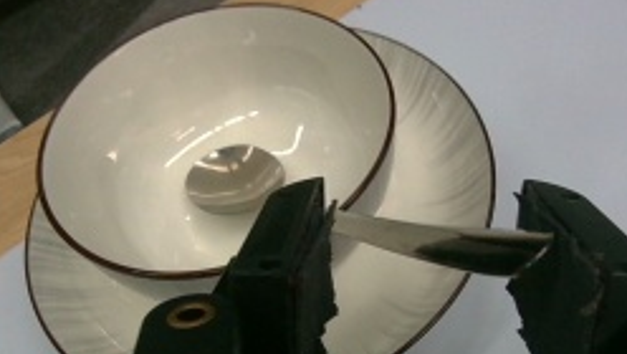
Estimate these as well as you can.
* **lens-to-spot at pixel (307, 324) distance:** 82 millimeters
* **distance from camera to the bowl near (150, 104):** 215 millimeters
* **the spot at pixel (175, 170) camera distance:** 221 millimeters
